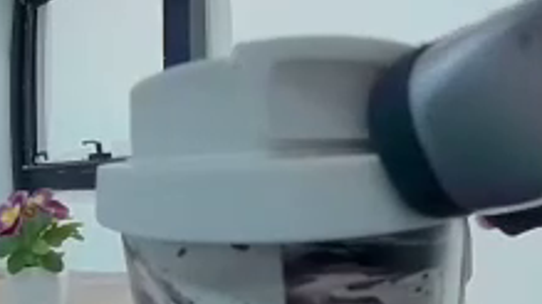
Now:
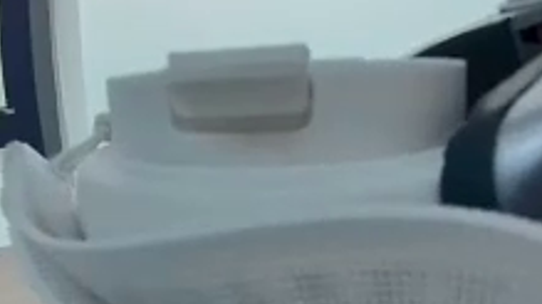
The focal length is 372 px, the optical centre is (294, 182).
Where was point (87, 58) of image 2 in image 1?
hidden
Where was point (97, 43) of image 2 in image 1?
hidden
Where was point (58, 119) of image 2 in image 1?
hidden
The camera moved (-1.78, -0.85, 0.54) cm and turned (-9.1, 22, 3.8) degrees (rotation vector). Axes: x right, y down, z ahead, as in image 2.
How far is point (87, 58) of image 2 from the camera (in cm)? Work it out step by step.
Match in image 1: hidden, so can't triangulate
Estimated depth ≈ 89.2 cm
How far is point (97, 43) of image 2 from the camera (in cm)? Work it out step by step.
Match in image 1: hidden, so can't triangulate
Estimated depth ≈ 88.3 cm
